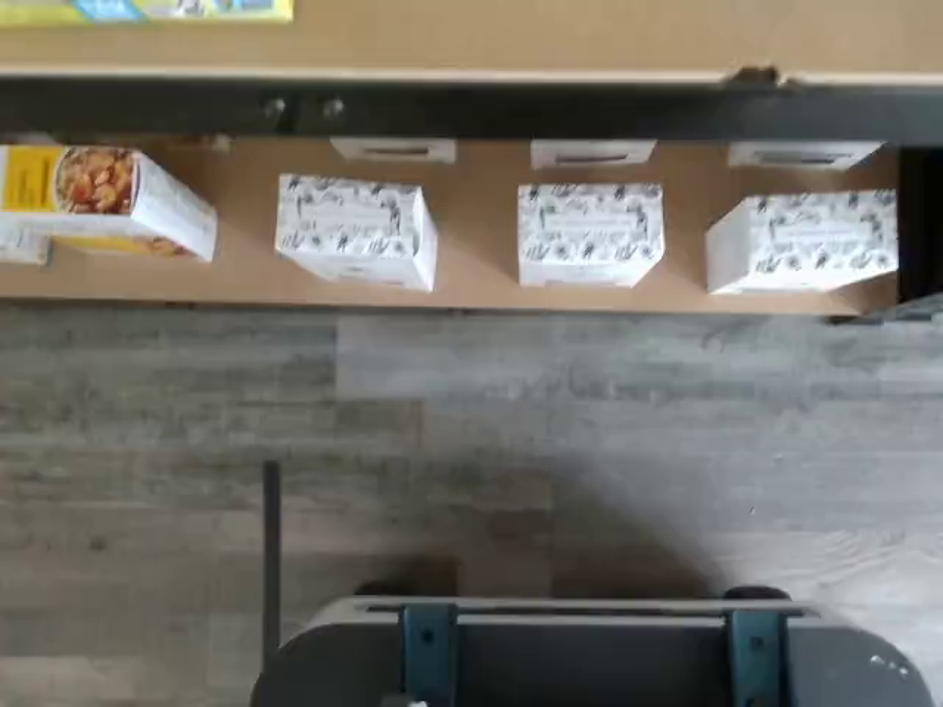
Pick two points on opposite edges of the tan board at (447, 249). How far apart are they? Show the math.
Actual size ≈ 15.3 cm
Opposite edges: (447, 307), (449, 165)
Size in the image = √((449 - 447)² + (307 - 165)²) = 142 px
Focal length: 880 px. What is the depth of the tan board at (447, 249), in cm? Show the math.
Distance from the camera = focal length × actual size / size in the image = 880 × 15.3 / 142 = 94.8 cm
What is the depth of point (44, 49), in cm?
29.2
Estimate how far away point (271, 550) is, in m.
1.009
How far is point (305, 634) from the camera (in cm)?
67.4
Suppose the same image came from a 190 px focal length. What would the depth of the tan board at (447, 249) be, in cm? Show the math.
Distance from the camera = focal length × actual size / size in the image = 190 × 15.3 / 142 = 20.5 cm
